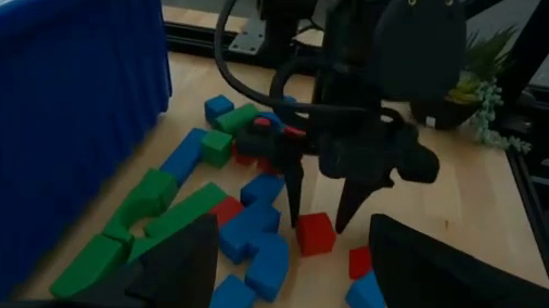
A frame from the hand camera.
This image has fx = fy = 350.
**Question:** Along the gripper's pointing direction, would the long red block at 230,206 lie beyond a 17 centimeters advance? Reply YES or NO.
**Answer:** YES.

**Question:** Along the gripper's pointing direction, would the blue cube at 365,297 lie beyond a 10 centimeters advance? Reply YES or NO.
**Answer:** YES.

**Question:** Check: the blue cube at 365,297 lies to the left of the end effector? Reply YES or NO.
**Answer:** NO.

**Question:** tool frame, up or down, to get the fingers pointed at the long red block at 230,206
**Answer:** Down.

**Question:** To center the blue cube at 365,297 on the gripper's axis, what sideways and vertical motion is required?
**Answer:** 0.074 meters to the right / 0.148 meters down.

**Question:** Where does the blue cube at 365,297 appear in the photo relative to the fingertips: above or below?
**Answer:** Below.

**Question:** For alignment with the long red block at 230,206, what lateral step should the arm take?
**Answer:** 0.048 meters to the left.

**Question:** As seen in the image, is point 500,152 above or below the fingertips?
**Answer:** Above.

